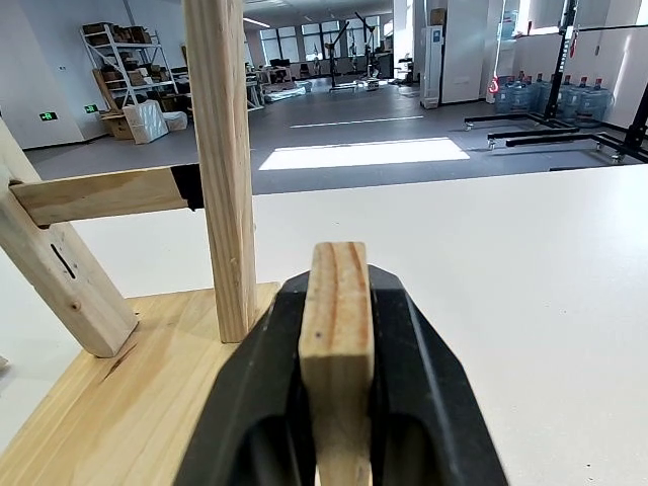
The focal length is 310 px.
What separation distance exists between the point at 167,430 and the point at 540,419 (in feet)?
0.68

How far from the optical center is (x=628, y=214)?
0.35 m

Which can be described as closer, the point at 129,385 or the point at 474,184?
the point at 129,385

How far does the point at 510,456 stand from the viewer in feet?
0.54

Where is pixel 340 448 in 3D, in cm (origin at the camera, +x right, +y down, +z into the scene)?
(0.1, 4.4, 7.1)

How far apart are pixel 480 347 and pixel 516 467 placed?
0.08 metres

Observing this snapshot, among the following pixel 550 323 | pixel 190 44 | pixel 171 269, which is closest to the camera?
pixel 190 44

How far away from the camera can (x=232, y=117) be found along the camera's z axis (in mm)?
146

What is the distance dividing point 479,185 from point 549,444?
37.4 cm

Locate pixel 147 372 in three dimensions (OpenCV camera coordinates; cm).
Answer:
(-12.1, 7.3, 19.6)

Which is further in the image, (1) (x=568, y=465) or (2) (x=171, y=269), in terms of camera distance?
(2) (x=171, y=269)

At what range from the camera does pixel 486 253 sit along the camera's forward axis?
31.7cm

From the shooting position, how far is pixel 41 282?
0.18 metres

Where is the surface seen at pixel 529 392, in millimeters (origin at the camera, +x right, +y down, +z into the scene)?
(118, 83, 190)

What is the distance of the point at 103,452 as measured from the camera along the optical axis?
0.16 meters

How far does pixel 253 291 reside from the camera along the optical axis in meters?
0.22

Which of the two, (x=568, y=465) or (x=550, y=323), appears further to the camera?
(x=550, y=323)

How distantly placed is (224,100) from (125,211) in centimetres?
9.2

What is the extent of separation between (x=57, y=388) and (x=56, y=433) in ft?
0.12

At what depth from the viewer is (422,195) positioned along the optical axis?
448 millimetres

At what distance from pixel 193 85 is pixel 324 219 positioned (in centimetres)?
29.1

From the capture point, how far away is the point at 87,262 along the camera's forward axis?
20.8 centimetres

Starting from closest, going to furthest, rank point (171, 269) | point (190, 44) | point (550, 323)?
1. point (190, 44)
2. point (550, 323)
3. point (171, 269)
